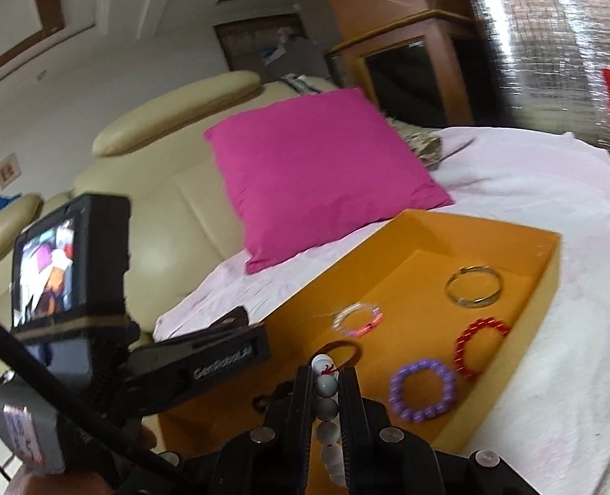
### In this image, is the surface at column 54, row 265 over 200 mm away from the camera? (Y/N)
N

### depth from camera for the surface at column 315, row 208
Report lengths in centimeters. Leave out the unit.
50.8

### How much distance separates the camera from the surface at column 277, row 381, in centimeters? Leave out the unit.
28.3

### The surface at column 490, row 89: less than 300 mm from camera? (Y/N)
N

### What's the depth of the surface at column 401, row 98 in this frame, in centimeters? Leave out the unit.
95.2

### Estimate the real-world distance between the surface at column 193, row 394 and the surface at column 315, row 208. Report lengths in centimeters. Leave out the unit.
41.3

